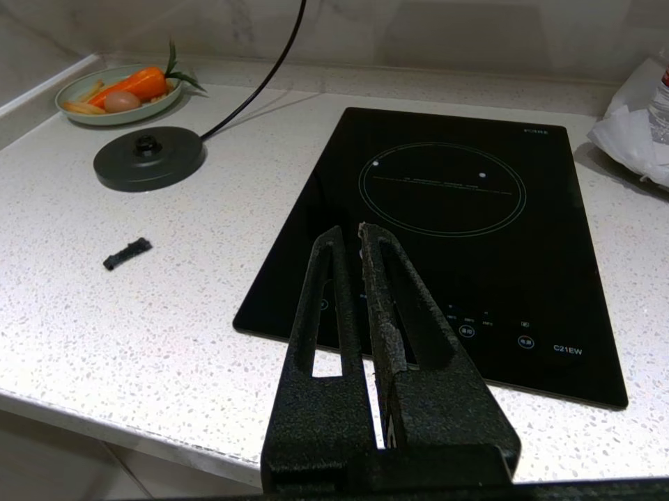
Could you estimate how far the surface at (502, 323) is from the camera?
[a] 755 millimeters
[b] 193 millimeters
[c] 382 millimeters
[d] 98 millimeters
[c] 382 millimeters
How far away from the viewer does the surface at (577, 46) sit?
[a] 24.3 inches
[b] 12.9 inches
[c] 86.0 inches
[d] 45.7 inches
[a] 24.3 inches
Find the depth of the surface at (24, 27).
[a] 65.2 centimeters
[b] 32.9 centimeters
[a] 65.2 centimeters
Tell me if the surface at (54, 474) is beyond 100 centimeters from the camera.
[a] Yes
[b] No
[b] No
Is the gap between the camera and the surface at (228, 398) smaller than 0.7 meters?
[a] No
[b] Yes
[b] Yes
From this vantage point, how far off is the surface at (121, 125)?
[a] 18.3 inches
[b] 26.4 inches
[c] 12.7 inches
[b] 26.4 inches
